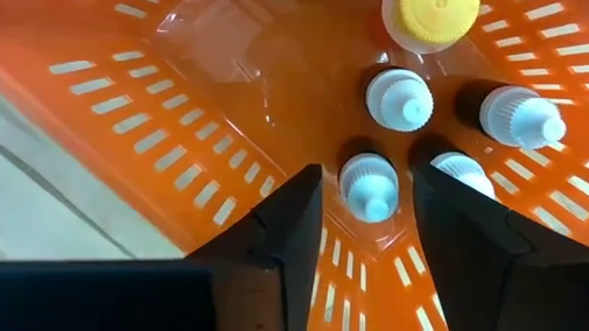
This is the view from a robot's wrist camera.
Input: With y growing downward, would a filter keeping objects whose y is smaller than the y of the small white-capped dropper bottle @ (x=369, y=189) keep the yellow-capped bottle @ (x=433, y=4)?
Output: Yes.
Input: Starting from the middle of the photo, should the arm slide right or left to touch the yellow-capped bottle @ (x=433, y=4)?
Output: Right.
